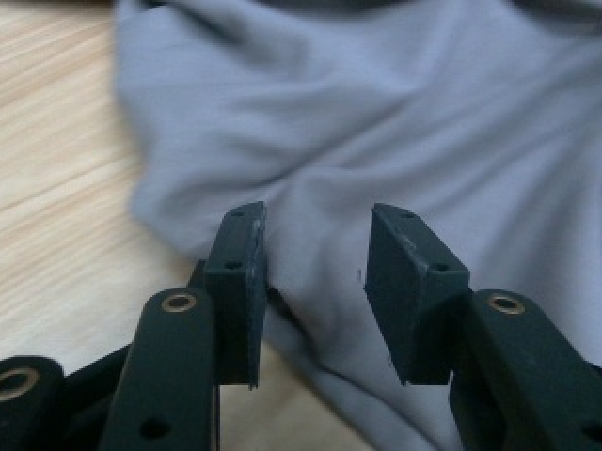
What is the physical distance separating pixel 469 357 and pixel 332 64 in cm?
10.9

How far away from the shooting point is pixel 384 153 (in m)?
0.127

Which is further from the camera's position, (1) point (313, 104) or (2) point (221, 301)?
(1) point (313, 104)

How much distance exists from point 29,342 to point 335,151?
0.354 ft

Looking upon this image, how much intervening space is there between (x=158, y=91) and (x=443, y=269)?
0.114 metres

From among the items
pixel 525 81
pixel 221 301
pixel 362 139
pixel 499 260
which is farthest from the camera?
pixel 525 81

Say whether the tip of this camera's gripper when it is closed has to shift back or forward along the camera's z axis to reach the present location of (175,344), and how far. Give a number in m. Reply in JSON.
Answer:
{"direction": "back", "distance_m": 0.055}

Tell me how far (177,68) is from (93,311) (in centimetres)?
8.9

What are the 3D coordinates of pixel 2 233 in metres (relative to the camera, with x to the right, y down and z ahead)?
(-0.100, 0.003, 0.131)

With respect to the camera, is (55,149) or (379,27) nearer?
(55,149)

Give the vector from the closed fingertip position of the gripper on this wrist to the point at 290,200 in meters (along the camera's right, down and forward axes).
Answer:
(-0.007, -0.015, 0.000)

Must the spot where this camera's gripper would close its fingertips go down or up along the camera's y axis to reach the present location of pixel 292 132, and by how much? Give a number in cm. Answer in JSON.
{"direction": "up", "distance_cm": 3.6}

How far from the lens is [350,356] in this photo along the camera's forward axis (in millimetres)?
95

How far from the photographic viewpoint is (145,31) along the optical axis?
6.24 inches

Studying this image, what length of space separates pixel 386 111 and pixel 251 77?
0.161ft

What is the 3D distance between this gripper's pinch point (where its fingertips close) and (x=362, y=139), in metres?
0.041

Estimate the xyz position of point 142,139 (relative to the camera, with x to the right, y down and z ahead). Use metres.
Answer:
(-0.057, -0.031, 0.143)

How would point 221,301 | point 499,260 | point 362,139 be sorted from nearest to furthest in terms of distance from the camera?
point 221,301 < point 499,260 < point 362,139

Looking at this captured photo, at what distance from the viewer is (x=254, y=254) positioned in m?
0.080

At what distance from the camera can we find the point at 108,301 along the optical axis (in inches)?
4.82

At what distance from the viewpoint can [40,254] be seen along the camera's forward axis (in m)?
0.128

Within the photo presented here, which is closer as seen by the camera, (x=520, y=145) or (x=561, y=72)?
(x=520, y=145)

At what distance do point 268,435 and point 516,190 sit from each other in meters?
0.099

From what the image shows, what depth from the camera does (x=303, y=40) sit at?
148 mm

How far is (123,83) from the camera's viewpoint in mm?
148

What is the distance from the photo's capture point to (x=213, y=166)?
116mm

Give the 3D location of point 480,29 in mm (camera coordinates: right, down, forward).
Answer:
(72, -79, 167)
